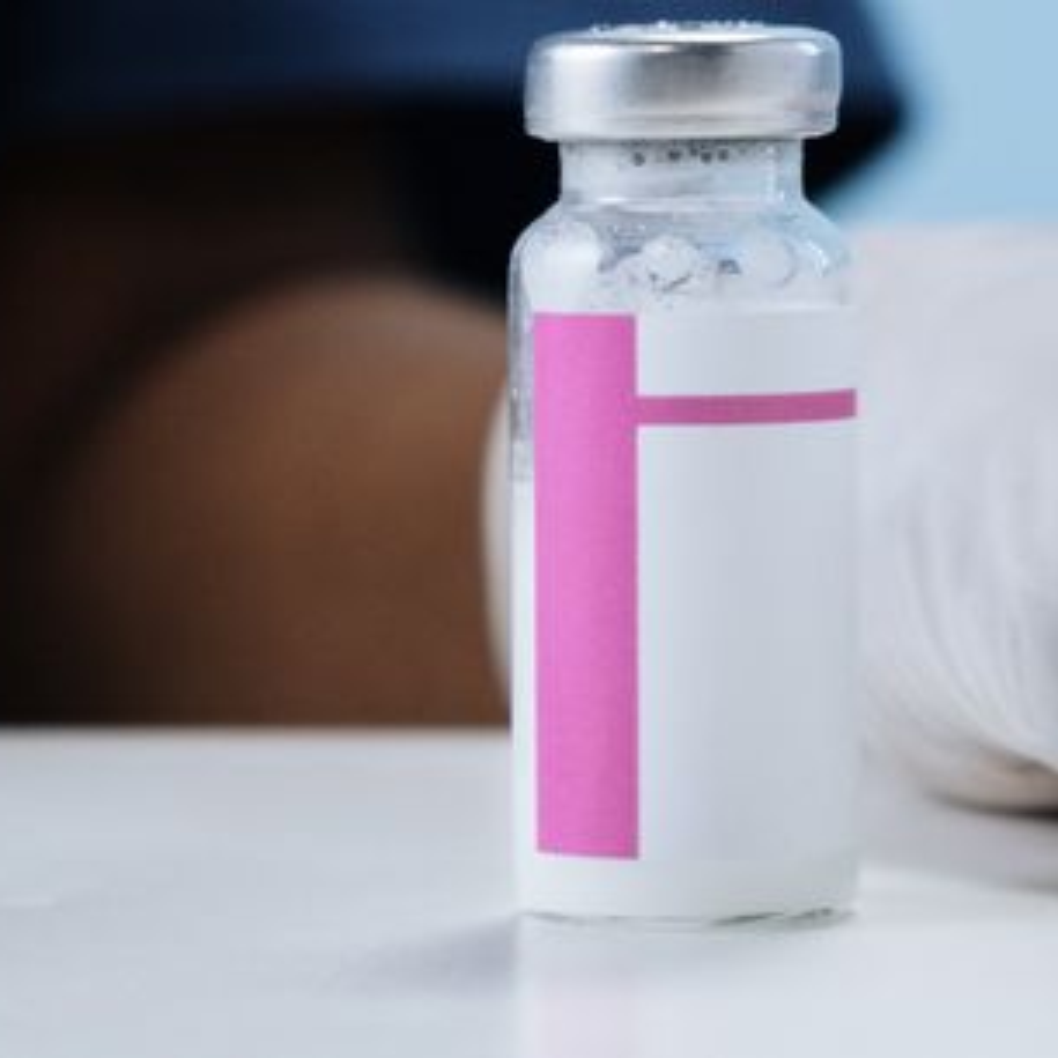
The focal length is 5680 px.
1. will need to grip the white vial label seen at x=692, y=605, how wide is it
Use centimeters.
Approx. 2.2 centimeters
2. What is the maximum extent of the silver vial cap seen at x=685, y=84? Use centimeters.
Approx. 2.0 centimeters
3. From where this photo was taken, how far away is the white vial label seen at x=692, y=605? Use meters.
Approx. 0.356 meters
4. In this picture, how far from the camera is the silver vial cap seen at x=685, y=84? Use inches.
Approx. 13.7 inches
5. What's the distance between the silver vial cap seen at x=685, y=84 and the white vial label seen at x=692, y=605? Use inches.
Approx. 1.3 inches
